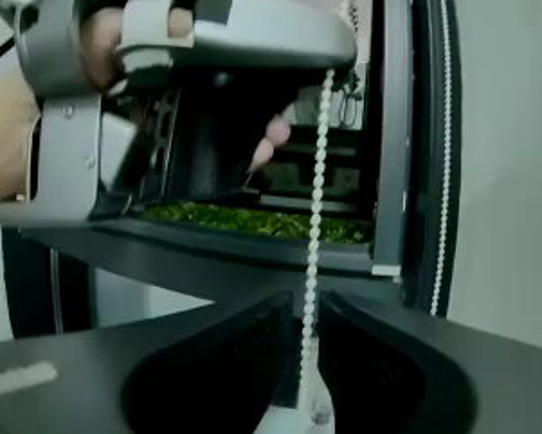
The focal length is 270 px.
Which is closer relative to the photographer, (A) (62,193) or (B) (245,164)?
(A) (62,193)

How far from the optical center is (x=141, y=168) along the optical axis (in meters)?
0.120

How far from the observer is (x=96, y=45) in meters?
0.090

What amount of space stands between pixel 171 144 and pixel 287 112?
0.063 m

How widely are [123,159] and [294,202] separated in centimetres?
58.1

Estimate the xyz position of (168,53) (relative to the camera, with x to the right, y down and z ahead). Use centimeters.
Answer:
(-4.2, -6.2, 9.3)

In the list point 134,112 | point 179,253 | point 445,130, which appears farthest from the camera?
point 179,253

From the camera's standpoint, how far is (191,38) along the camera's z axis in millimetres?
88

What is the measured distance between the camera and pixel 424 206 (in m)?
0.258

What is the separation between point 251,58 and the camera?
9.7cm

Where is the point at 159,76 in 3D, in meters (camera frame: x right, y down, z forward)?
(-0.053, -0.062, 0.111)

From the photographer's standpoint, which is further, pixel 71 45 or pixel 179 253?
pixel 179 253

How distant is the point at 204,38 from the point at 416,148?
279mm

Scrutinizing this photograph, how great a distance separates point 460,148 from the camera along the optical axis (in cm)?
22.9

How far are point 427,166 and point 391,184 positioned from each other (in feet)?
0.164

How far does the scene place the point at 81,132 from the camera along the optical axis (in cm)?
9.2

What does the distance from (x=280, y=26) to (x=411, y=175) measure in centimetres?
25.8

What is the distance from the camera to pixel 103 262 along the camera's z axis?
0.417 meters

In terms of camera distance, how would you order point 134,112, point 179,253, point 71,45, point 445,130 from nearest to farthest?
point 71,45 < point 134,112 < point 445,130 < point 179,253

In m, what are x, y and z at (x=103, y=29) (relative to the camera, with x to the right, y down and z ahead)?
(-0.073, -0.073, 0.089)

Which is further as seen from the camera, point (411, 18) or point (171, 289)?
point (171, 289)

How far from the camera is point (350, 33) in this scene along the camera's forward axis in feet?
0.326

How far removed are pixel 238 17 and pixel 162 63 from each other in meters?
0.037
